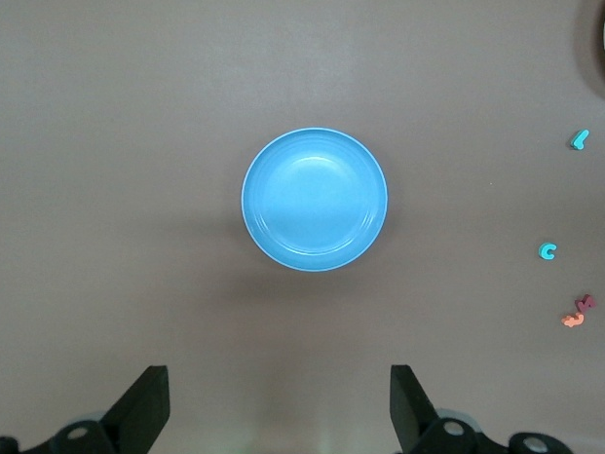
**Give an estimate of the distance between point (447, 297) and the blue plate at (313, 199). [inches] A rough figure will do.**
10 in

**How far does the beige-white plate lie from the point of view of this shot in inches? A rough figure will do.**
Not in the image

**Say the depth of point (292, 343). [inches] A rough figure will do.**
23 in

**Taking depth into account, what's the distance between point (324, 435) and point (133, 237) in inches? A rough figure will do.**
18 in

